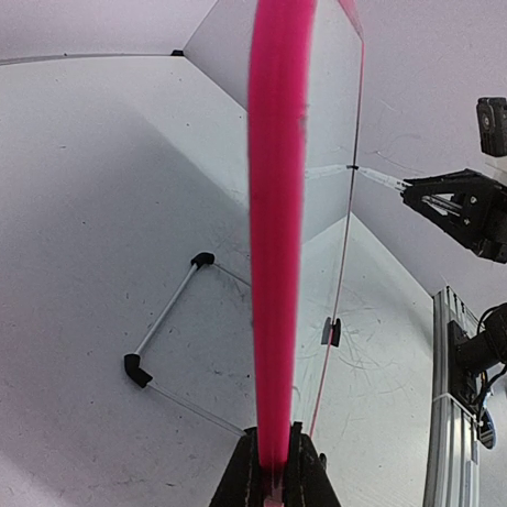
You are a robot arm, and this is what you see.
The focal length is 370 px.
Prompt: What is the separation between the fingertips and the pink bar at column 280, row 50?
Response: Around 0.093 m.

